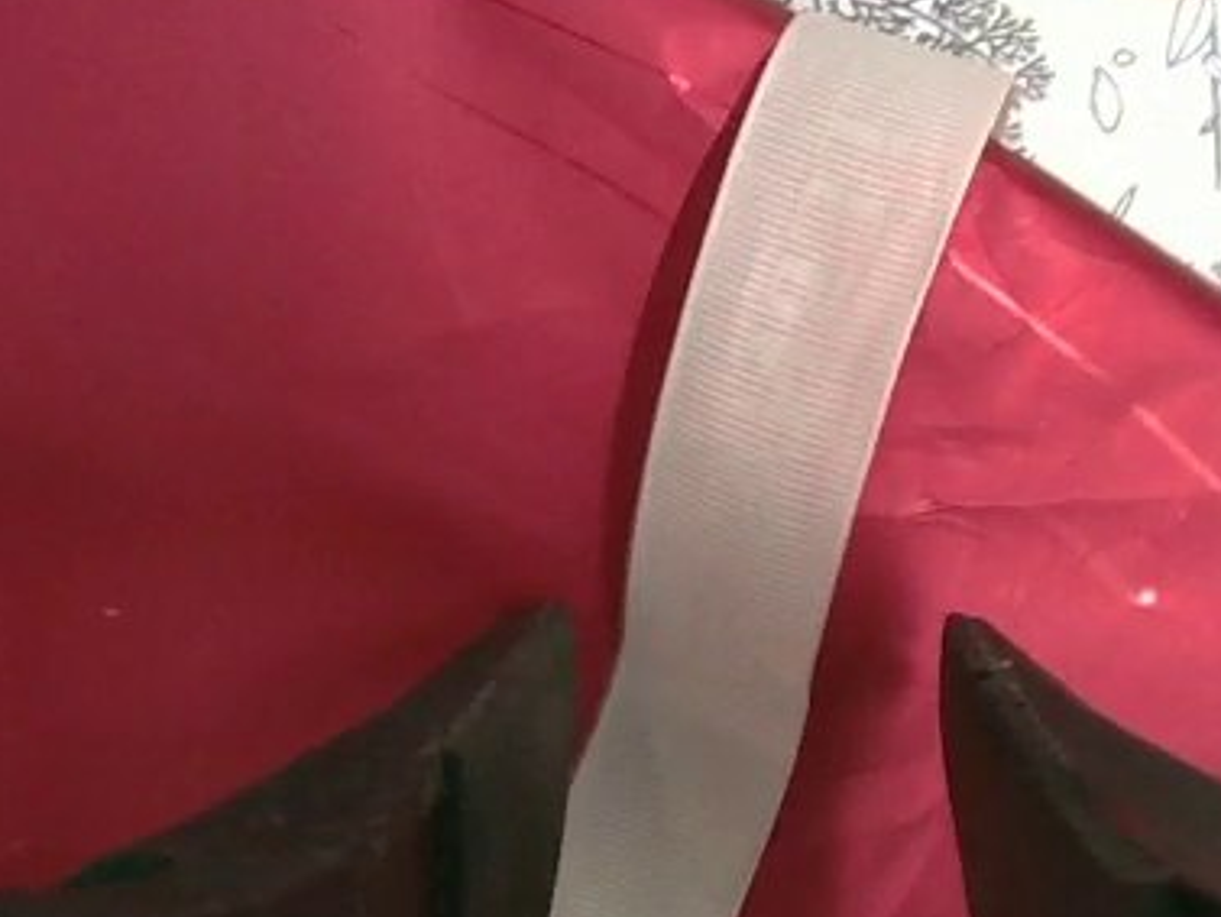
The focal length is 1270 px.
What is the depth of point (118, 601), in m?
0.13
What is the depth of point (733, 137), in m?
0.14
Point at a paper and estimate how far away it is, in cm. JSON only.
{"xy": [205, 280], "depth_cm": 12.6}
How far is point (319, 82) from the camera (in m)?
0.13
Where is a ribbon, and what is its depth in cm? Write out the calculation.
Position in the image: (788, 409)
Opposite edges: (622, 617), (811, 677)
Span in the image = sqrt((811 - 622)^2 + (677 - 617)^2) = 198 px
Actual span: about 2.2 cm
Distance from the camera = focal length * actual span / span in the image = 1270 * 2.2 / 198 = 14.1 cm
